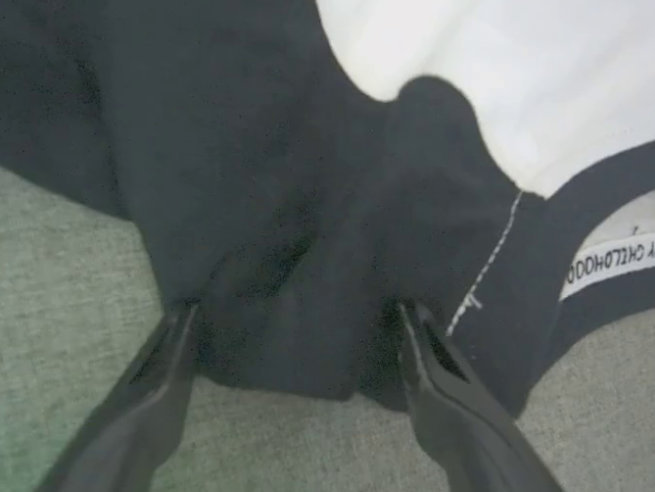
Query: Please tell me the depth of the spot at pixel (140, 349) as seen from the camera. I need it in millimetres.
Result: ~87 mm
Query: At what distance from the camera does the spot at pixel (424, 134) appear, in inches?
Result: ~4.8 in
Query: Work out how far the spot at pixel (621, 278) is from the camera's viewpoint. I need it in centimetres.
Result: ~14.7 cm
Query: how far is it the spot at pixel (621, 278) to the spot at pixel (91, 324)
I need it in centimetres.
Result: ~14.5 cm
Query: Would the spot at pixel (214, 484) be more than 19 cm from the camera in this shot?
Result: no
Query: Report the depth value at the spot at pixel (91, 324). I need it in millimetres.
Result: ~94 mm
